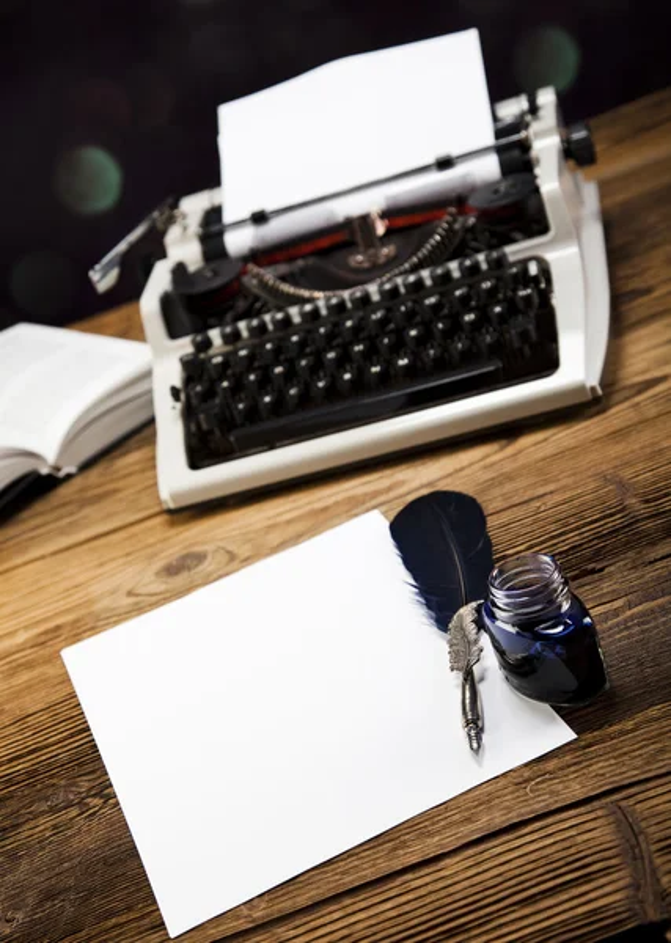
- real length of the white typewriter body: 29.7 cm
- physically larger of the typewriter, the typewriter keyboard: The typewriter
